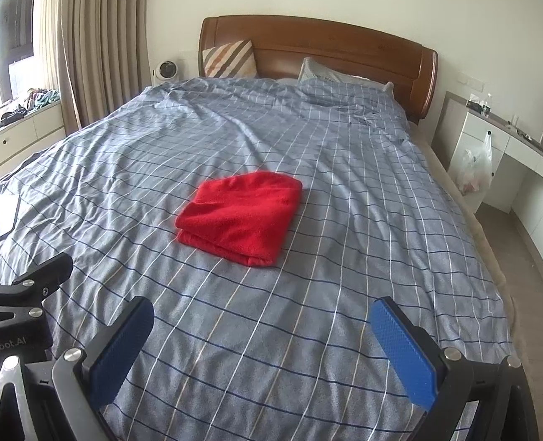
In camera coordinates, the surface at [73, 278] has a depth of 33.0 centimetres.
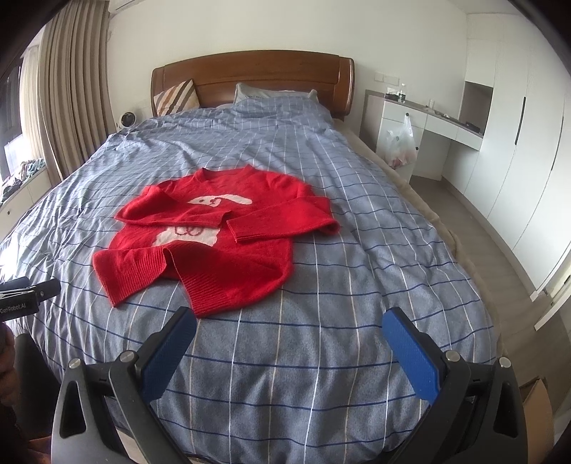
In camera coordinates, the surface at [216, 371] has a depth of 20.8 centimetres.
